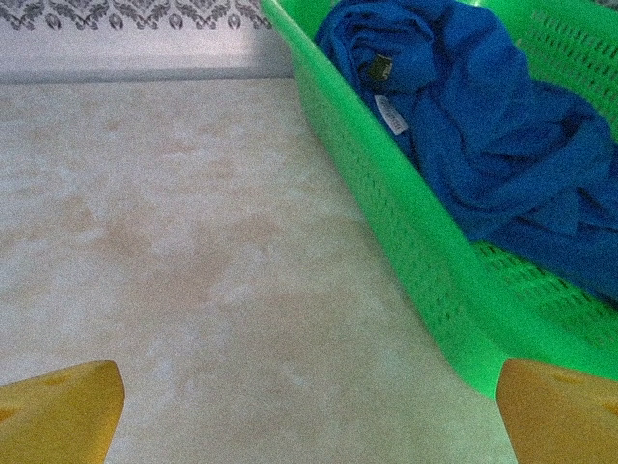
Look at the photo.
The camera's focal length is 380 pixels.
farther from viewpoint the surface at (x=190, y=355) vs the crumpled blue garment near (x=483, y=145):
crumpled blue garment near (x=483, y=145)
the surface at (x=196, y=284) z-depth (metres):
0.22
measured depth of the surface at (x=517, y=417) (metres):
0.09
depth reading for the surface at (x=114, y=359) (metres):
0.19
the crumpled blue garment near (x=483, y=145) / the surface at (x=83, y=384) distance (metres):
0.25
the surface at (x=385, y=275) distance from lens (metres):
0.23
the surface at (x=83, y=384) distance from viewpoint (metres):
0.08
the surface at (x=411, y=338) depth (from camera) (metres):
0.20
